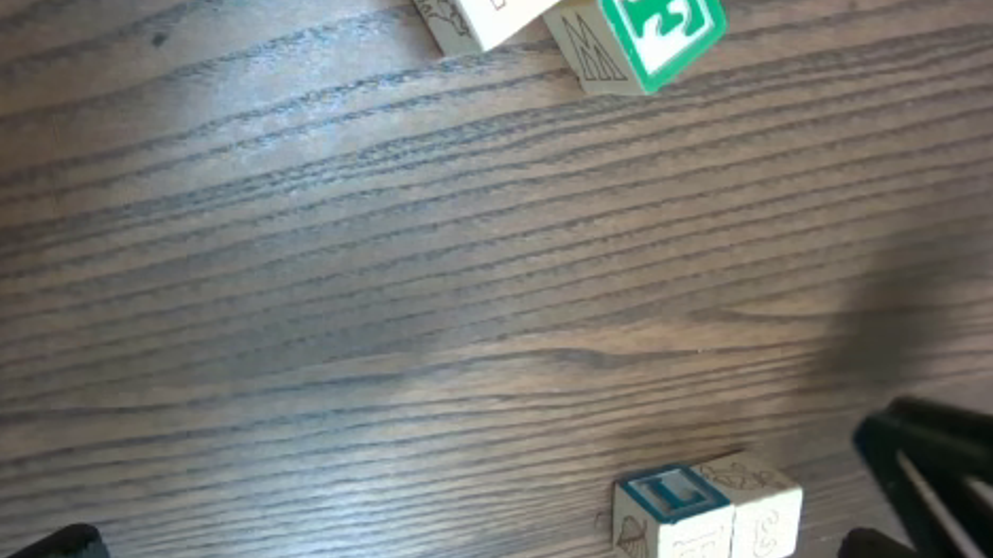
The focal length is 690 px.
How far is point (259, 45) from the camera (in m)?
0.168
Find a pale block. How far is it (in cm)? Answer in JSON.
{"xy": [639, 22], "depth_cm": 16.8}
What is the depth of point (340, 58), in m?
0.175
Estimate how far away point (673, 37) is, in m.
0.173
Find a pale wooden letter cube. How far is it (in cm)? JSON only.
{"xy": [673, 514], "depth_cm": 23.1}
